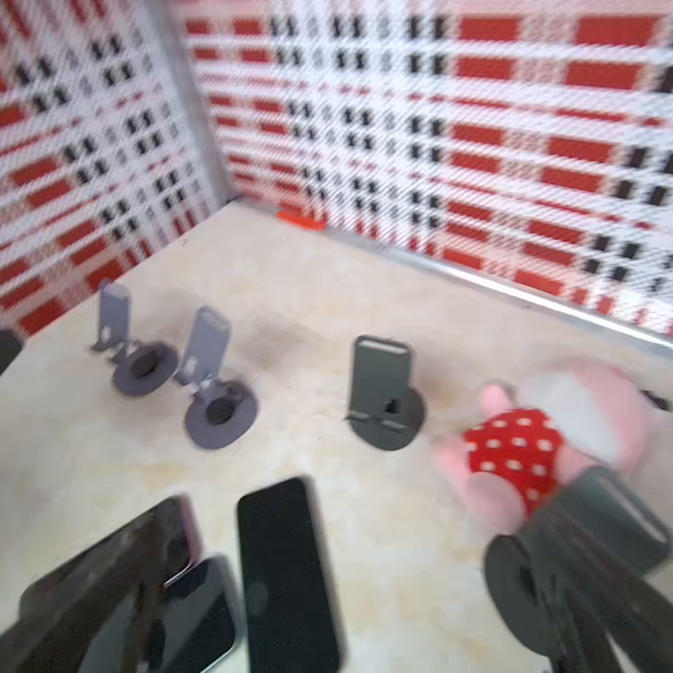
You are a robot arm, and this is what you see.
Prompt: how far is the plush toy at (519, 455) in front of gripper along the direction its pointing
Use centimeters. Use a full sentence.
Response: Counting only the direction the gripper points, the plush toy at (519, 455) is ahead of the jaw tips by 16.3cm.

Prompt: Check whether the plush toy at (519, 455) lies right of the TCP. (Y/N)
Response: Y

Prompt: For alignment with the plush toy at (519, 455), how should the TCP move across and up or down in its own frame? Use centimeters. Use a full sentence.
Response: To line the gripper up with the plush toy at (519, 455) in its own frame, it should move 14.0cm to the right and 13.3cm down.

